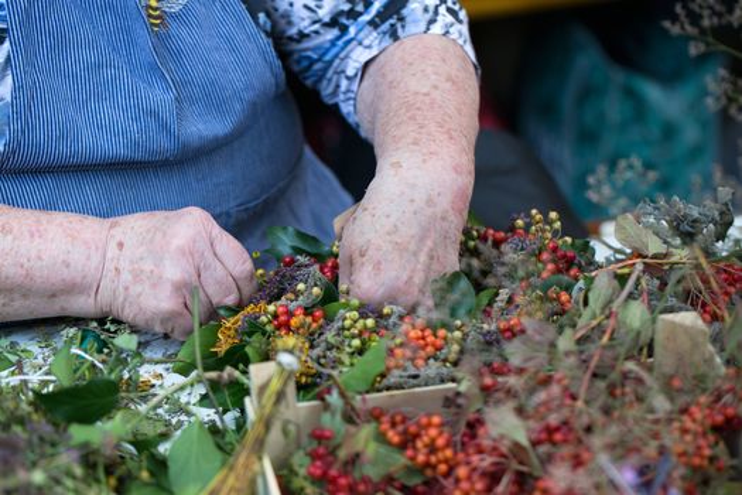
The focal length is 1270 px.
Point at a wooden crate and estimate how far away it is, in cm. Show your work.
Pixel: (314, 409)
Edges: (253, 409), (455, 388)
Size in pixels = sqrt((455 - 253)^2 + (409 - 388)^2) = 203 px
True size ≈ 13.1 cm
Distance = focal length * true size / size in pixels = 1270 * 13.1 / 203 = 82.0 cm
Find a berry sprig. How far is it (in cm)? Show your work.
Pixel: (420, 440)
Edges: (372, 409), (454, 464)
Size in pixels = sqrt((454 - 372)^2 + (464 - 409)^2) = 99 px
True size ≈ 6.1 cm
Distance = focal length * true size / size in pixels = 1270 * 6.1 / 99 = 78.3 cm
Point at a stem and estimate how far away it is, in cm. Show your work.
Pixel: (199, 358)
Edges: (194, 286), (222, 430)
Size in pixels = sqrt((222 - 194)^2 + (430 - 286)^2) = 147 px
True size ≈ 10.1 cm
Distance = focal length * true size / size in pixels = 1270 * 10.1 / 147 = 87.3 cm
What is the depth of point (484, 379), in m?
0.803
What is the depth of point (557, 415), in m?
0.761
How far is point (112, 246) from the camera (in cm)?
99.5
